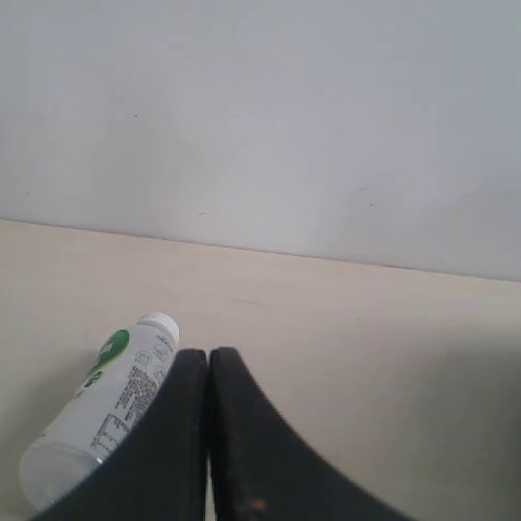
Q1. how far up or down should you move the gripper, in its own frame, to line up on the bottle at (112, 417)? Reply in plain English.
A1. 0.141 m down in the wrist view.

Q2. Which direction and how far sideways to align the fingertips with the bottle at (112, 417)? Reply in plain English.
A2. Best guess: 0.054 m left.

Q3. What's the approach-axis offset to the bottle at (112, 417) from the fingertips? Reply in plain English.
A3. 0.166 m forward.

